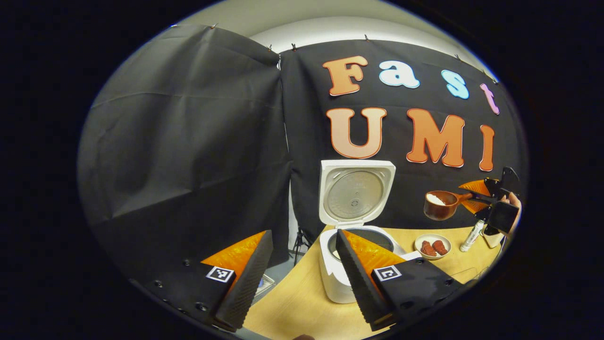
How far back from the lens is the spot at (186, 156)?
410 millimetres.
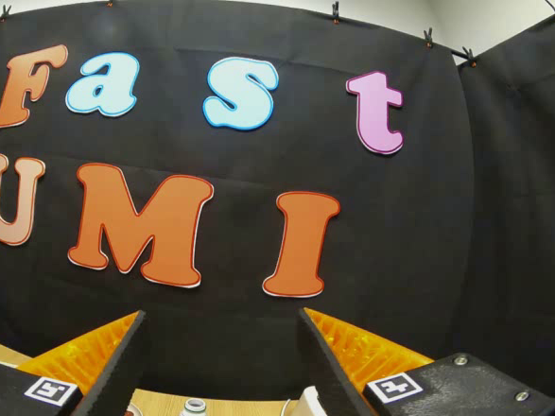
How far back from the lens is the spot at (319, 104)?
778 millimetres.
